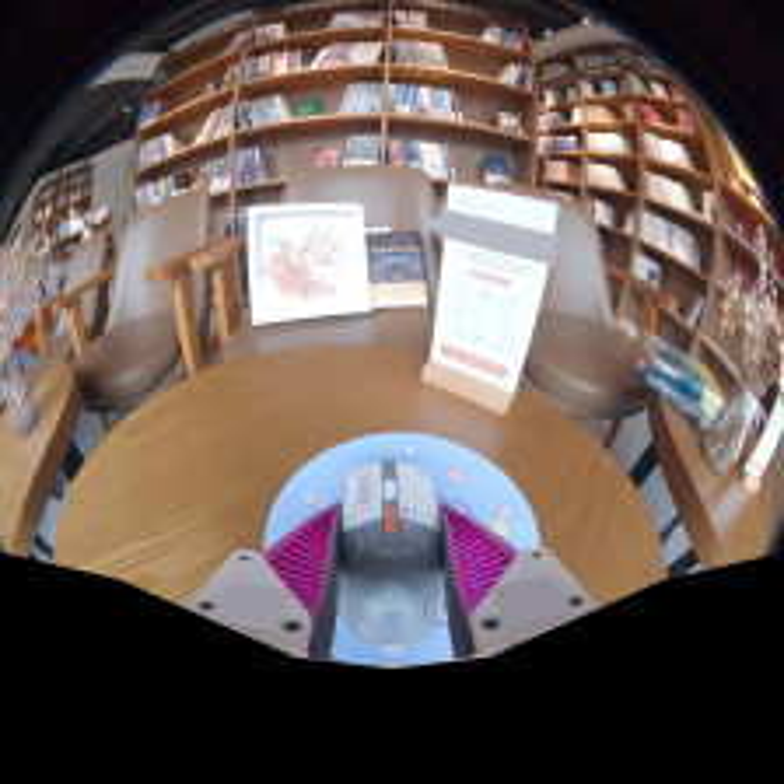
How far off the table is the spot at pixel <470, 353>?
Relative to the table, the height of the spot at pixel <470, 353> is 5 cm.
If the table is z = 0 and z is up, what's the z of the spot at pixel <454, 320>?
The spot at pixel <454, 320> is 8 cm above the table.
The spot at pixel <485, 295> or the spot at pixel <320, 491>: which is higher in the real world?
Of the spot at pixel <485, 295> and the spot at pixel <320, 491>, the spot at pixel <485, 295> is higher.
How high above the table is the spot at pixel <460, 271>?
Measured up from the table, the spot at pixel <460, 271> is at 13 cm.
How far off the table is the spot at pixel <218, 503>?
Relative to the table, the height of the spot at pixel <218, 503> is 0 cm.
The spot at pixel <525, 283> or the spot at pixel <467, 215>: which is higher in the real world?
The one that's higher is the spot at pixel <467, 215>.
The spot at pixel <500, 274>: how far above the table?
The spot at pixel <500, 274> is 14 cm above the table.
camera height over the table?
The lens's height over the table is 20 cm.
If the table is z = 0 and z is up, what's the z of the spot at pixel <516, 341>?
Relative to the table, the height of the spot at pixel <516, 341> is 8 cm.
